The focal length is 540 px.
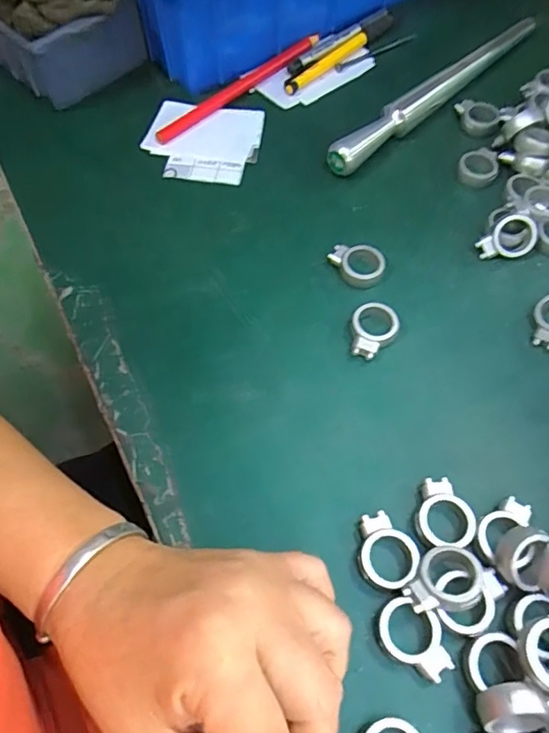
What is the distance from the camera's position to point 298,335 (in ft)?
1.01

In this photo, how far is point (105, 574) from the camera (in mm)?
209

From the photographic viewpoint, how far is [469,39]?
427mm

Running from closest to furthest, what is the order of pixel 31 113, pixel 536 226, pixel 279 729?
pixel 279 729, pixel 536 226, pixel 31 113

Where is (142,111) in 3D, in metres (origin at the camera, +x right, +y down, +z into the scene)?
(-0.097, -0.188, 0.394)

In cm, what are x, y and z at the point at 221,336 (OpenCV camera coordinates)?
(-3.0, -1.7, 30.8)

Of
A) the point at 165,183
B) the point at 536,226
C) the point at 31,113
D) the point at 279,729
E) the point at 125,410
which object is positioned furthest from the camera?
the point at 31,113

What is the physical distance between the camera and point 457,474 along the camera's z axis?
0.27m

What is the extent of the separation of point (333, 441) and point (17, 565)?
0.501 feet

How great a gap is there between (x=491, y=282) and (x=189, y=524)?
0.23m

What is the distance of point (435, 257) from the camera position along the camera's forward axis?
33.7 centimetres

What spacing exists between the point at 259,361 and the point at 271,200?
12.1cm

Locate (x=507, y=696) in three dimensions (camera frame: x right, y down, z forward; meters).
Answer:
(0.089, 0.126, 0.206)

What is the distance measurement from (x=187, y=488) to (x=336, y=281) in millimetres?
150

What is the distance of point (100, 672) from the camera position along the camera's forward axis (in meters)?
0.19

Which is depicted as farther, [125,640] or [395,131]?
[395,131]

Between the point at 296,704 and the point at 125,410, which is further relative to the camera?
the point at 125,410

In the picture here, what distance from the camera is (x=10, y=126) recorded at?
1.439 ft

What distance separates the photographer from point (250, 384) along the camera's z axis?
0.29m

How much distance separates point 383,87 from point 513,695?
1.300ft

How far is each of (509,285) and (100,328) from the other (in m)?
0.25

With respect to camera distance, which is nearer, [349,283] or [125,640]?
[125,640]

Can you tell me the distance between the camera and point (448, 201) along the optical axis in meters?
0.36
